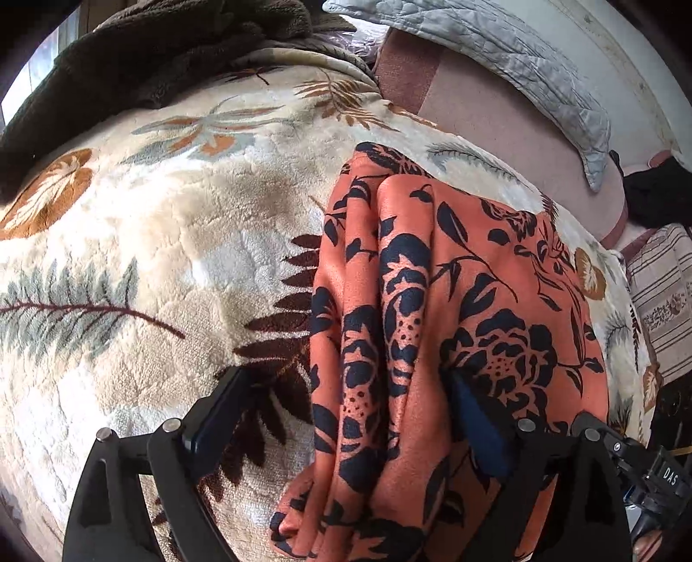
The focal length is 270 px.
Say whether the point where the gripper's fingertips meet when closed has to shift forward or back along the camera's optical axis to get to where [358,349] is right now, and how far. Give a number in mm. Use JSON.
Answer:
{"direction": "back", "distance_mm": 37}

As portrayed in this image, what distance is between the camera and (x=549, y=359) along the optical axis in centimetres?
10.6

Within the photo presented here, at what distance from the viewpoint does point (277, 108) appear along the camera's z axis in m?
0.218

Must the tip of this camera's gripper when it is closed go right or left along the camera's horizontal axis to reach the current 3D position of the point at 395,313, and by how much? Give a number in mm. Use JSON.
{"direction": "right", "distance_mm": 19}

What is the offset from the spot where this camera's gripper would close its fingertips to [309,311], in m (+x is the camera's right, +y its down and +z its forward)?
(-0.019, -0.027, 0.012)

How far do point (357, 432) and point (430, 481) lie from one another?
3.2cm

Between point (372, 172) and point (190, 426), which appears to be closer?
point (190, 426)

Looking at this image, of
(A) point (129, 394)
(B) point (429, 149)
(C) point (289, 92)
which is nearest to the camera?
(A) point (129, 394)

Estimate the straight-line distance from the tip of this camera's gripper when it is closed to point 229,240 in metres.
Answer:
0.090

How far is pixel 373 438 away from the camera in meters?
0.082

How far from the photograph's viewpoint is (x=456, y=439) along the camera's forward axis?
0.273ft

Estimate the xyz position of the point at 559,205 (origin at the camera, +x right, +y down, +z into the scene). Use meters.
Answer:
(0.476, -0.203, 0.419)

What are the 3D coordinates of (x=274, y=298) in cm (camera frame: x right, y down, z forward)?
(-3.7, 0.1, 13.5)

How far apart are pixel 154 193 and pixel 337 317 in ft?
0.459

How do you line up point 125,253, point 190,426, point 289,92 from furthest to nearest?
point 289,92 → point 125,253 → point 190,426

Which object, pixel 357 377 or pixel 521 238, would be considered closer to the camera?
pixel 357 377

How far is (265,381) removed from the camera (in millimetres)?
116

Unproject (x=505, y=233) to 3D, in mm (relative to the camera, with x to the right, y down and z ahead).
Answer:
(98, -39, 137)

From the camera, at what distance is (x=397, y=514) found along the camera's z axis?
0.065 m

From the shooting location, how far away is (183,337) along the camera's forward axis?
0.352 feet

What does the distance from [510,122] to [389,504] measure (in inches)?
22.31

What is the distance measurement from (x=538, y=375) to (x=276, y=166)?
20.8cm

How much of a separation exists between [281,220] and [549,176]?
573 millimetres

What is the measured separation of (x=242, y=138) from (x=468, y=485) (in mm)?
265

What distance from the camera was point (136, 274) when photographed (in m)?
0.111

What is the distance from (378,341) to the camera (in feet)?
0.317

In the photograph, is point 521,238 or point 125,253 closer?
point 125,253
